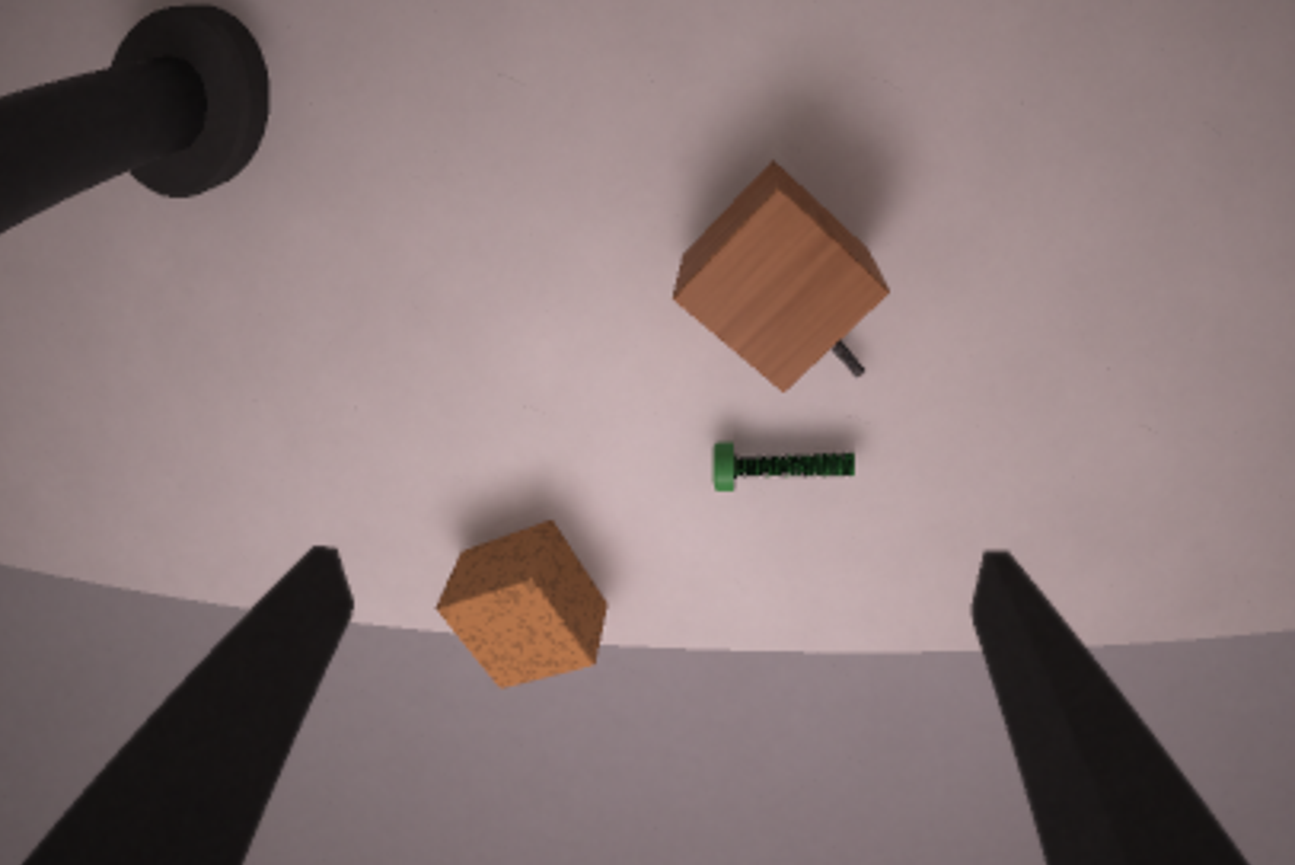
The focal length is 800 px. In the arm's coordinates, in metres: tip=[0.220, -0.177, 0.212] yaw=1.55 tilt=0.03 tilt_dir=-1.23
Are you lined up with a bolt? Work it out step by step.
Bolt: at (776, 464)
Going straight down, the gripper lands at: (712, 197)
Gap right in the image ~ 0.028 m
Gap up in the image ~ -0.118 m
Image right, in the arm's axes = (cos(yaw), sin(yaw)) = (cos(1.55), sin(1.55)) = (0.021, 1.000)
Image up, in the arm's axes = (-sin(yaw), cos(yaw)) = (-1.000, 0.021)
Move = gap right * image right + gap up * image up = 0.028 * (0.021, 1.000) + (-0.118) * (-1.000, 0.021) = (0.119, 0.026) m
Target = tip + move = (0.220, -0.177) + (0.119, 0.026) = (0.339, -0.151) m
Distance to move = sqrt(0.119**2 + 0.026**2) = 0.122 m
Lined up (within 0.02 m)? 0.122 >= 0.02, so no
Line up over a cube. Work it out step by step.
Cube: at (779, 279)
Going straight down, the gripper lands at: (712, 197)
Gap right in the image ~ 0.025 m
Gap up in the image ~ -0.017 m
Image right, in the arm's axes = (cos(yaw), sin(yaw)) = (cos(1.55), sin(1.55)) = (0.021, 1.000)
Image up, in the arm's axes = (-sin(yaw), cos(yaw)) = (-1.000, 0.021)
Move = gap right * image right + gap up * image up = 0.025 * (0.021, 1.000) + (-0.017) * (-1.000, 0.021) = (0.018, 0.025) m
Target = tip + move = (0.220, -0.177) + (0.018, 0.025) = (0.238, -0.152) m
Distance to move = sqrt(0.018**2 + 0.025**2) = 0.031 m
Lined up before moving (within 0.02 m)? 0.031 >= 0.02, so no
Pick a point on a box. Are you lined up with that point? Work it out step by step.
Box: at (524, 608)
Going straight down, the gripper lands at: (712, 197)
Gap right in the image ~ -0.090 m
Gap up in the image ~ -0.180 m
Image right, in the arm's axes = (cos(yaw), sin(yaw)) = (cos(1.55), sin(1.55)) = (0.021, 1.000)
Image up, in the arm's axes = (-sin(yaw), cos(yaw)) = (-1.000, 0.021)
Move = gap right * image right + gap up * image up = -0.090 * (0.021, 1.000) + (-0.180) * (-1.000, 0.021) = (0.178, -0.094) m
Target = tip + move = (0.220, -0.177) + (0.178, -0.094) = (0.398, -0.271) m
Distance to move = sqrt(0.178**2 + (-0.094)**2) = 0.201 m
Lined up (within 0.02 m)? 0.201 >= 0.02, so no
